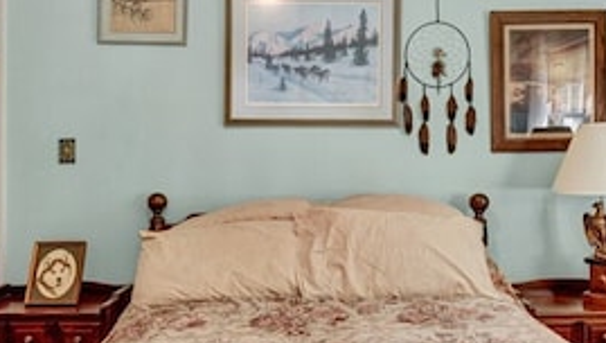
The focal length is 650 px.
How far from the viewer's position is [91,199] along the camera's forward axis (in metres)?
3.19

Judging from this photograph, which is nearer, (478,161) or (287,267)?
(287,267)

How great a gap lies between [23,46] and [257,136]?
3.96 ft

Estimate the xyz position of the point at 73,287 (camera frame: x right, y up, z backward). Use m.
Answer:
(-1.00, -0.51, -2.85)

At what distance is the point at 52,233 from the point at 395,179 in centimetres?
169

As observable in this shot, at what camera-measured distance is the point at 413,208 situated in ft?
9.31

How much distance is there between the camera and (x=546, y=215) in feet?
10.3

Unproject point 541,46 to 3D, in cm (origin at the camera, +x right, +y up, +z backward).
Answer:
(117, 60, -314)

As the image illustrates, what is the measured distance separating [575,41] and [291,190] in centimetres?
157

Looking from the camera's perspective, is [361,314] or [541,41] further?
[541,41]

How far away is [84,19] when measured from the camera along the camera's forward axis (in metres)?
3.22

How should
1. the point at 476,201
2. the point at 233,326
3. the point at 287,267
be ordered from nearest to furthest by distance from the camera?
the point at 233,326 < the point at 287,267 < the point at 476,201

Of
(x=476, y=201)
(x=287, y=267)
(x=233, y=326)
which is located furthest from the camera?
(x=476, y=201)

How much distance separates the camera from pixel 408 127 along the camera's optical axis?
124 inches

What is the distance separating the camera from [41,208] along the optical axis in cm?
320

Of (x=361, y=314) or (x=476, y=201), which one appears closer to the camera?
(x=361, y=314)

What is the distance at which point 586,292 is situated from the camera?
2846 millimetres

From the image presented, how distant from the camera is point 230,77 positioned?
3.17 meters

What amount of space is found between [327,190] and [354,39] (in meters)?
0.74

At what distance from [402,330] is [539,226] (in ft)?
4.94

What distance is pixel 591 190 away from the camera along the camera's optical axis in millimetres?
2654

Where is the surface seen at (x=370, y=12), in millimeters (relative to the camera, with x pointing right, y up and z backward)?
(334, 763, -3166)

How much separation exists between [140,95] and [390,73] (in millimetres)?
1219
